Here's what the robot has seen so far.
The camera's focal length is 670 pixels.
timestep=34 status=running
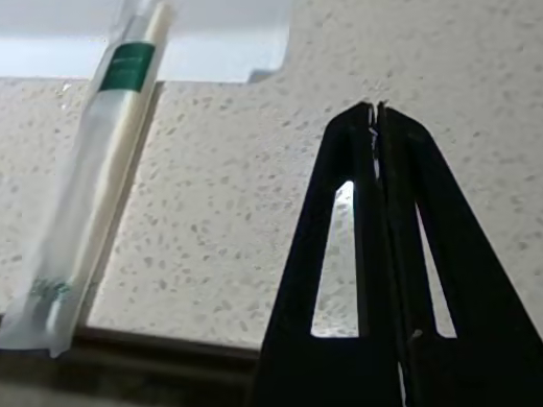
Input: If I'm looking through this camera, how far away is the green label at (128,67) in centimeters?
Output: 35.2 centimetres.
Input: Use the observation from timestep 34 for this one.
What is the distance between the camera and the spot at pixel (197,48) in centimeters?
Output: 54.1 centimetres.
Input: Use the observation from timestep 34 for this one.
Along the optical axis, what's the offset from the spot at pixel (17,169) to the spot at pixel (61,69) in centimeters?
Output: 20.6 centimetres.
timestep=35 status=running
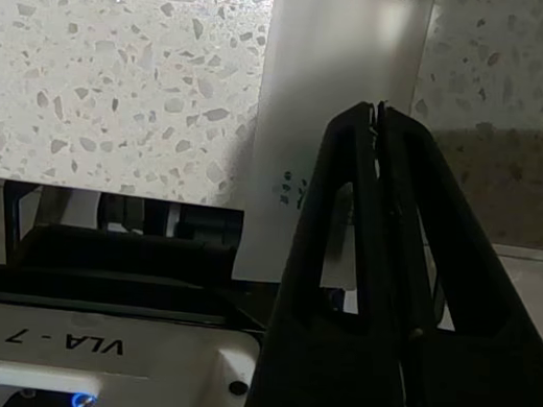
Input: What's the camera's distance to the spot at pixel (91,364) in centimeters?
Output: 35.1 centimetres.
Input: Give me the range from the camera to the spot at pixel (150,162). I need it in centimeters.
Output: 18.9 centimetres.
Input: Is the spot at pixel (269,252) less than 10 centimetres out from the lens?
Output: No.
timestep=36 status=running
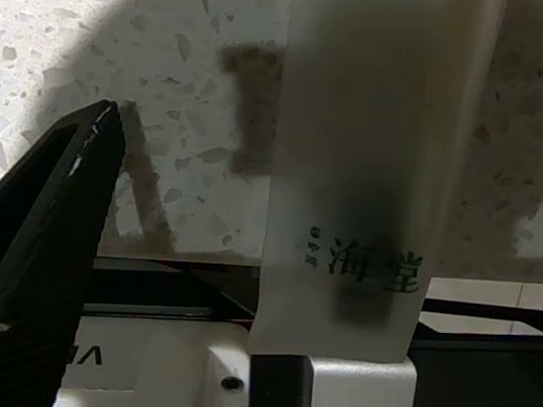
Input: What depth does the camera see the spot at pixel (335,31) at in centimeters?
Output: 12.1 centimetres.
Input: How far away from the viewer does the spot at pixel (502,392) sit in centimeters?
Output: 34.6 centimetres.
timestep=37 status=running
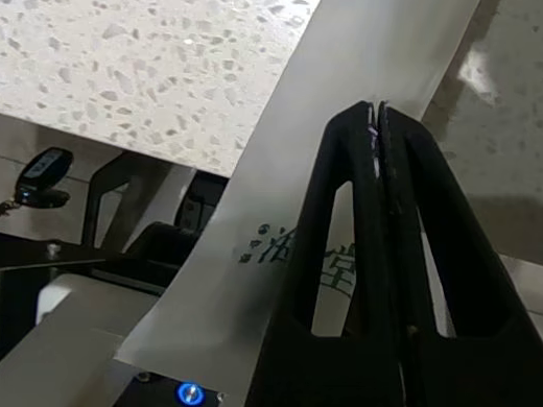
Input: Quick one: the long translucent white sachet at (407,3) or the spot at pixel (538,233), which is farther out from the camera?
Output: The spot at pixel (538,233).
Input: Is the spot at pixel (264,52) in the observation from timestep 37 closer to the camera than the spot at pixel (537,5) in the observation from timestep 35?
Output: No.
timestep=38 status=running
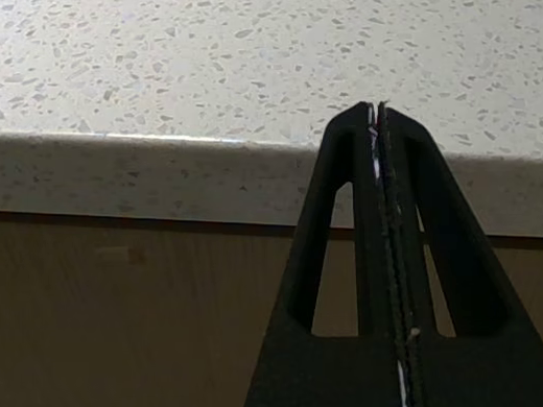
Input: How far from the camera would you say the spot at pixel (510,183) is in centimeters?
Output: 21.6 centimetres.
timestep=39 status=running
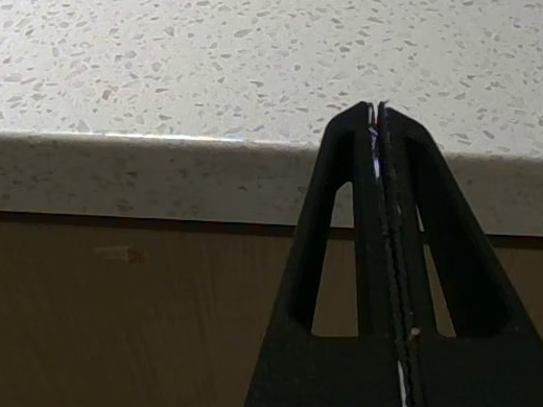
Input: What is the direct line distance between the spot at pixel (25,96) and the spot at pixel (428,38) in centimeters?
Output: 15.0 centimetres.
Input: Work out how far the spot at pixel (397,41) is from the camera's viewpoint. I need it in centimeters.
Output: 25.5 centimetres.
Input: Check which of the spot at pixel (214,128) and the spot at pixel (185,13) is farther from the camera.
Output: The spot at pixel (185,13).
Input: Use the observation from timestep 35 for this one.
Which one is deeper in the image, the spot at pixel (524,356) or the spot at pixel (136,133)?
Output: The spot at pixel (136,133).
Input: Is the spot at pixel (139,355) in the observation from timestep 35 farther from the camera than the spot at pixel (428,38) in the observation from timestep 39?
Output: Yes.
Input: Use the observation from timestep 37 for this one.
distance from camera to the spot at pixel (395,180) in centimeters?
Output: 11.0 centimetres.
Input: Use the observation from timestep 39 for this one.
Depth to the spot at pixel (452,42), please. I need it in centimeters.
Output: 25.4 centimetres.
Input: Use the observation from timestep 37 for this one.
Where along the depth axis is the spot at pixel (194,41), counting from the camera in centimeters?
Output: 21.5 centimetres.
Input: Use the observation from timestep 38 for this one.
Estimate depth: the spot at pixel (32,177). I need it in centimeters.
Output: 23.7 centimetres.
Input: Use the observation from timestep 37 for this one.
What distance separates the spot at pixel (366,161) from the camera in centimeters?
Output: 11.6 centimetres.
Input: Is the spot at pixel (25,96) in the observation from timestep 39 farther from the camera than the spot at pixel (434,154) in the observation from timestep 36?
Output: Yes.
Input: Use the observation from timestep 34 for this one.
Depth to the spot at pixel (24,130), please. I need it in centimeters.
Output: 37.3 centimetres.
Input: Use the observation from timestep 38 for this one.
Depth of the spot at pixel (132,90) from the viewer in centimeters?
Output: 23.9 centimetres.
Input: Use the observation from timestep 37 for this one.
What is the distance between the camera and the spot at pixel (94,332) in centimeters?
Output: 37.8 centimetres.
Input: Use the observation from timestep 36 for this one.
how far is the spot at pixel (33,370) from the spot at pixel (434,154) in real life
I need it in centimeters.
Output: 7.9 centimetres.
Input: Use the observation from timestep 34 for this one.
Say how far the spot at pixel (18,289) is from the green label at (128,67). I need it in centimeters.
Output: 12.2 centimetres.
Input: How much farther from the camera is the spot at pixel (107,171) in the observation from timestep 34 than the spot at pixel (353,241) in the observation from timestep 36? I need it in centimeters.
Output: 20.2 centimetres.
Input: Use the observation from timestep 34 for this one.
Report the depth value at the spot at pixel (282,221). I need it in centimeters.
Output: 31.0 centimetres.
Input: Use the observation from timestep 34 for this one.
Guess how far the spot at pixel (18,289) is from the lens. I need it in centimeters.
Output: 33.5 centimetres.
